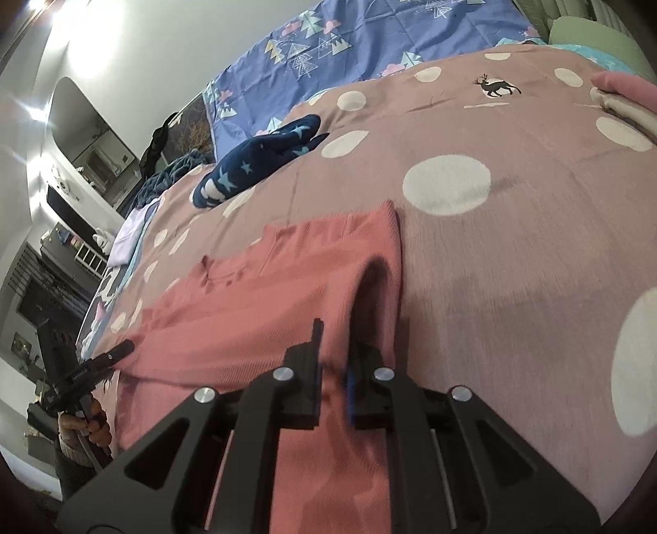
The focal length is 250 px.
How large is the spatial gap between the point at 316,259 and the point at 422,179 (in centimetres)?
10.1

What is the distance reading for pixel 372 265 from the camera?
132 mm

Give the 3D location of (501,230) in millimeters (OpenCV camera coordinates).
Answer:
(100, -17, 121)

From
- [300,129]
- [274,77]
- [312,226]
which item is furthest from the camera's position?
[274,77]

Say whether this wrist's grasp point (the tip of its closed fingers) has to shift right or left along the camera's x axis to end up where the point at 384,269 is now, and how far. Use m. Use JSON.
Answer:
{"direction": "right", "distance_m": 0.029}

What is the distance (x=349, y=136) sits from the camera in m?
0.31

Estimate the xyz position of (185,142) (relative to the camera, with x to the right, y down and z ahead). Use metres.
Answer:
(-0.780, -0.637, 1.109)

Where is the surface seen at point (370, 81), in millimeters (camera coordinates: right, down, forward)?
(103, -436, 503)

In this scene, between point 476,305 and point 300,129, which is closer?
point 476,305

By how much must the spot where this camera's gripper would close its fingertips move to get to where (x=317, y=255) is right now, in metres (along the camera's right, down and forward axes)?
(-0.009, -0.039, 0.057)

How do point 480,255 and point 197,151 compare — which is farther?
point 197,151

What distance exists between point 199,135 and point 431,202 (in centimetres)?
131.3

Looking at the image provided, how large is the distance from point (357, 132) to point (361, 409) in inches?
12.60

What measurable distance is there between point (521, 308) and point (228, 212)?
394 mm

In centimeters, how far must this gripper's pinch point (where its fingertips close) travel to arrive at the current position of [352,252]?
5.9

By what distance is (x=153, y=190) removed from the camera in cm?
104.7

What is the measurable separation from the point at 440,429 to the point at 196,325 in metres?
0.20

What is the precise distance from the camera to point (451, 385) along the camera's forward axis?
0.10m

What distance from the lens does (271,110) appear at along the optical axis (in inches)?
35.66

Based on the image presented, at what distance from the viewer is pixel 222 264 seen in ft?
0.89

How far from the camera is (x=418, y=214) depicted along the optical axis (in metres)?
0.16

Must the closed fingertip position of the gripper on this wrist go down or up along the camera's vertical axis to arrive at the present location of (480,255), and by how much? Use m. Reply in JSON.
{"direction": "up", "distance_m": 0.039}

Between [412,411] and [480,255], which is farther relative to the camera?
[480,255]

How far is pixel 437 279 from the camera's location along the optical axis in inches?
5.10

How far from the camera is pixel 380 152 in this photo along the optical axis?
0.763ft

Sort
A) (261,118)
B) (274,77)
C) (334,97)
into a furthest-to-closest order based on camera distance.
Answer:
(261,118) → (274,77) → (334,97)

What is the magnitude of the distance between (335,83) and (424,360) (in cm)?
97.3
